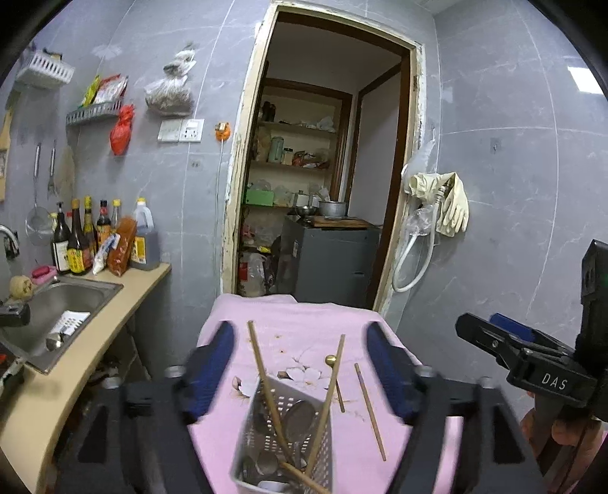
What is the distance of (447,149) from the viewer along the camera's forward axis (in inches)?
30.41

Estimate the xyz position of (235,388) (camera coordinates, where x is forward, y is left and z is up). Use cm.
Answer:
(35.4, 11.2, -21.4)

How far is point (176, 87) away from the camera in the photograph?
1.722 feet

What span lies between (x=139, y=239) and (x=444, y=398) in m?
0.858

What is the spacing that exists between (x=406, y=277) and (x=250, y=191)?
1419 millimetres

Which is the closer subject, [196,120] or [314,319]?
[314,319]

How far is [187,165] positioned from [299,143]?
1.556 meters

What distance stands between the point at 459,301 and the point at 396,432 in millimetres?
638

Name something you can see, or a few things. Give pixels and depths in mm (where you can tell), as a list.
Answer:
- doorway (323, 182): 2146 mm
- white perforated utensil basket (325, 451): 175 mm
- pink cloth table (315, 323): 582 mm
- gold-headed spoon (330, 360)
- loose chopstick (371, 412): 333 mm
- hose (433, 232): 797 mm

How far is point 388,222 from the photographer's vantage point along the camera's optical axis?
40.30 inches

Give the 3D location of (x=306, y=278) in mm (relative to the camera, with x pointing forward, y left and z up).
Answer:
(1317, -36, -74)

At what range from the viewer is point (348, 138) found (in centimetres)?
186.5

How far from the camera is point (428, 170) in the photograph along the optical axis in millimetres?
822

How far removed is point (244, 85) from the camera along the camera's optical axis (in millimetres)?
647

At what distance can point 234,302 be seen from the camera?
0.599 meters

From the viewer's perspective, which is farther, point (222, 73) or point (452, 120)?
point (452, 120)

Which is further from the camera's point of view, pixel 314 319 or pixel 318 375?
pixel 314 319

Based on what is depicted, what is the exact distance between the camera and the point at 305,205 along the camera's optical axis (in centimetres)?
206.6
